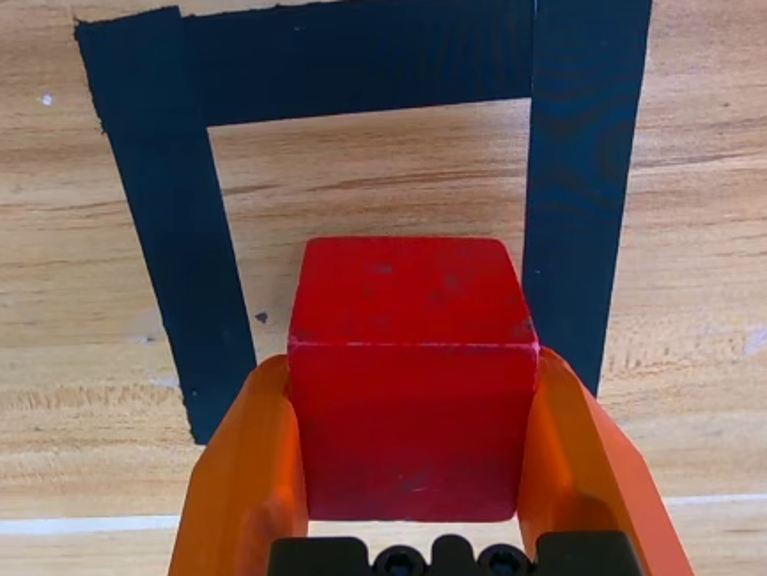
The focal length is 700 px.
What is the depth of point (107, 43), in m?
0.13
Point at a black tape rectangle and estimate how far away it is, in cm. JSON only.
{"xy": [427, 48], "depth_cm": 12.6}
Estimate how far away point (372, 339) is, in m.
0.11
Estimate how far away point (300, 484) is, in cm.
11.5
